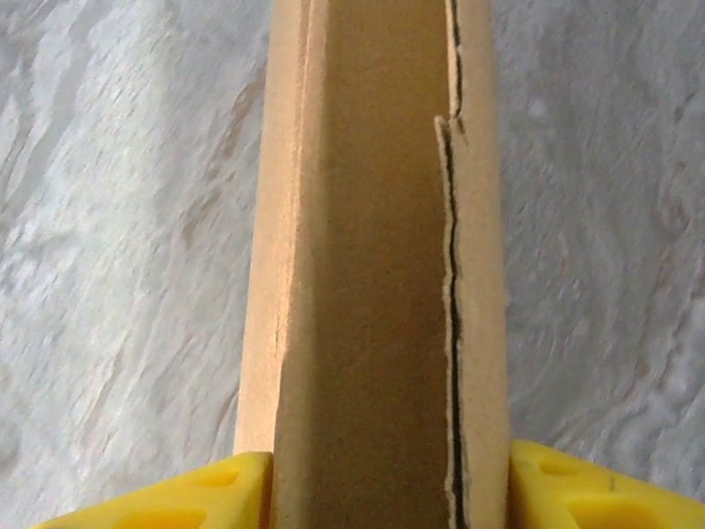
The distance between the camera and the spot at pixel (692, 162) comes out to 28.1 centimetres.
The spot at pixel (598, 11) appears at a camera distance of 31.5 centimetres.
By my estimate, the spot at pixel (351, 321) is 8.3 centimetres from the camera.
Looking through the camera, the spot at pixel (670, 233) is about 26.8 centimetres away.
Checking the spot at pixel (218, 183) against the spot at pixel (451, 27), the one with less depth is the spot at pixel (451, 27).
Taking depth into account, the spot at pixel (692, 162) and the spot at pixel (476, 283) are 26.5 centimetres apart.
